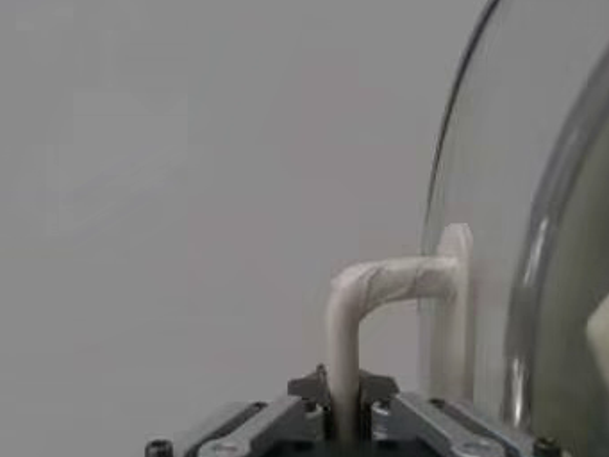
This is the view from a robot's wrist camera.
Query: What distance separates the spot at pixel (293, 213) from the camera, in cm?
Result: 55.4 centimetres
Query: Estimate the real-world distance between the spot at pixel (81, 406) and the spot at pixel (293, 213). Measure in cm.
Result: 25.8 centimetres
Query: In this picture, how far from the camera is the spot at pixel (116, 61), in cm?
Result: 55.5 centimetres
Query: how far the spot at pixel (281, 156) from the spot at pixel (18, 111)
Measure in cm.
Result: 24.4 centimetres
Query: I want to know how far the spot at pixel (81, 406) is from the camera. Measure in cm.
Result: 51.5 centimetres
